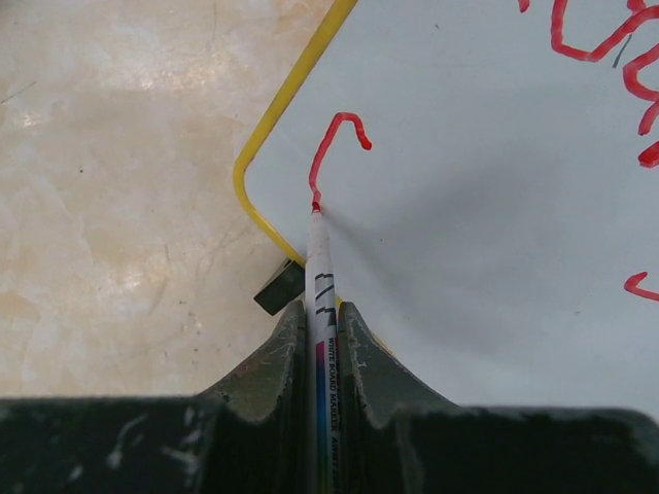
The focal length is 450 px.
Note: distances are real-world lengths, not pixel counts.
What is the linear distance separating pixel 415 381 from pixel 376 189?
0.317 ft

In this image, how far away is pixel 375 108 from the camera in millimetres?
149

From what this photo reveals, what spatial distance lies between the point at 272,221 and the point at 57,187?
0.374ft

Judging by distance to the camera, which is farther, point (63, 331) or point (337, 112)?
point (63, 331)

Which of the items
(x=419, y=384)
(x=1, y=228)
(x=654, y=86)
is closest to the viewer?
(x=419, y=384)

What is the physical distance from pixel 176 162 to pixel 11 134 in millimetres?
81

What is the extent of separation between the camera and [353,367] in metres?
0.087

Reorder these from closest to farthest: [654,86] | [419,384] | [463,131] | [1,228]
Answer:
[419,384]
[654,86]
[463,131]
[1,228]

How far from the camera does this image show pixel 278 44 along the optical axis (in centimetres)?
23.8

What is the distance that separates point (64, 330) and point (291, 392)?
195mm

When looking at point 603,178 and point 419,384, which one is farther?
point 603,178

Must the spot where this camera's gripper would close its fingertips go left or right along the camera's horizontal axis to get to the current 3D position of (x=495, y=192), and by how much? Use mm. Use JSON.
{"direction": "right", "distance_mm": 54}

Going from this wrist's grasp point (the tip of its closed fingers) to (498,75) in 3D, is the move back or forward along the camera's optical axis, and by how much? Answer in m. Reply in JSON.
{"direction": "back", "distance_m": 0.025}

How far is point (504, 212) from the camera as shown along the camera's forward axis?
0.145m

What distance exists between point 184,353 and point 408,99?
0.166 m

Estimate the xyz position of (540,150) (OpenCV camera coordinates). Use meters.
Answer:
(0.062, -0.028, 0.129)

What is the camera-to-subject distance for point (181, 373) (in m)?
0.228

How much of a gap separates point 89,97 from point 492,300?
0.711 feet

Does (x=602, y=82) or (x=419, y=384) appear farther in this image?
(x=602, y=82)

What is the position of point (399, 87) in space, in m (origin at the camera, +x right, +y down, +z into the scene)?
(0.022, -0.050, 0.141)

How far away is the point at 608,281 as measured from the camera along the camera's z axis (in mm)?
138

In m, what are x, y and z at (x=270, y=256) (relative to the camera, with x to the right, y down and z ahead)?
(-0.031, 0.005, 0.234)

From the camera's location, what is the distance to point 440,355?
0.647ft

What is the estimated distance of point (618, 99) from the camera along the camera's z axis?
4.43 inches

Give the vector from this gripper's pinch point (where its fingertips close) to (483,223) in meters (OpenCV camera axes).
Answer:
(0.053, -0.030, 0.002)

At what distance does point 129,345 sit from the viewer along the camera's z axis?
22.6cm

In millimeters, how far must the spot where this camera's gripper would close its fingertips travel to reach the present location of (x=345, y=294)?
60
